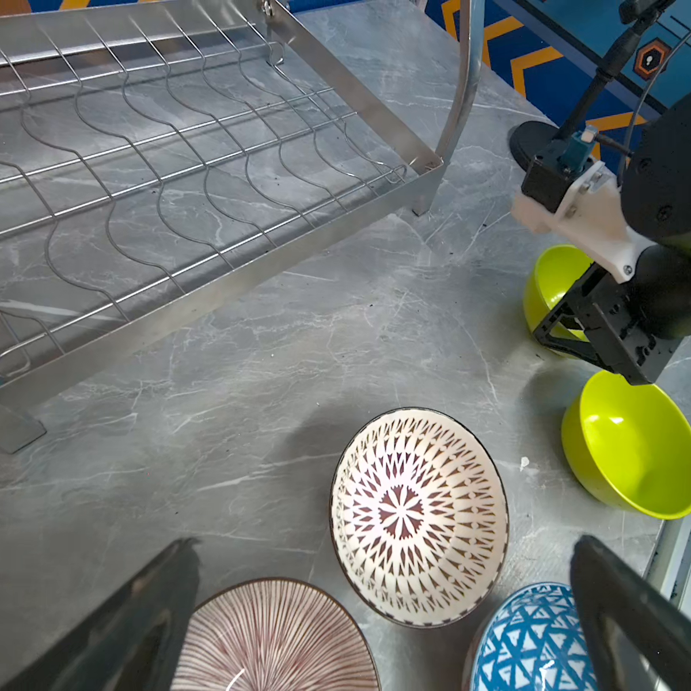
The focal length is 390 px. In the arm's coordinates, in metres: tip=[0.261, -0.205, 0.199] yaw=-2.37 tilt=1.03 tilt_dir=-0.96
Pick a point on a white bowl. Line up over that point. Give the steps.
White bowl: at (417, 490)
Going straight down, the gripper lands at: (312, 575)
Error right in the picture ~ 0.067 m
Error up in the picture ~ 0.049 m
Picture right, in the arm's axes = (cos(yaw), sin(yaw)) = (cos(-2.37), sin(-2.37)) = (-0.717, -0.697)
Picture up, in the arm's axes = (-sin(yaw), cos(yaw)) = (0.697, -0.717)
Move = error right * picture right + error up * picture up = 0.067 * (-0.717, -0.697) + 0.049 * (0.697, -0.717) = (-0.014, -0.082) m
Target = tip + move = (0.261, -0.205) + (-0.014, -0.082) = (0.247, -0.287) m
Distance to move = sqrt((-0.014)**2 + (-0.082)**2) = 0.083 m
Lined up already (within 0.02 m)? 0.083 >= 0.02, so no
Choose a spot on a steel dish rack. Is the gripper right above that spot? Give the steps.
Steel dish rack: at (102, 164)
Going straight down, the gripper lands at: (312, 575)
Error right in the picture ~ -0.216 m
Error up in the picture ~ 0.298 m
Picture right, in the arm's axes = (cos(yaw), sin(yaw)) = (cos(-2.37), sin(-2.37)) = (-0.717, -0.697)
Picture up, in the arm's axes = (-sin(yaw), cos(yaw)) = (0.697, -0.717)
Move = error right * picture right + error up * picture up = -0.216 * (-0.717, -0.697) + 0.298 * (0.697, -0.717) = (0.363, -0.063) m
Target = tip + move = (0.261, -0.205) + (0.363, -0.063) = (0.624, -0.268) m
Distance to move = sqrt(0.363**2 + (-0.063)**2) = 0.368 m
Lined up (within 0.02 m)? 0.368 >= 0.02, so no
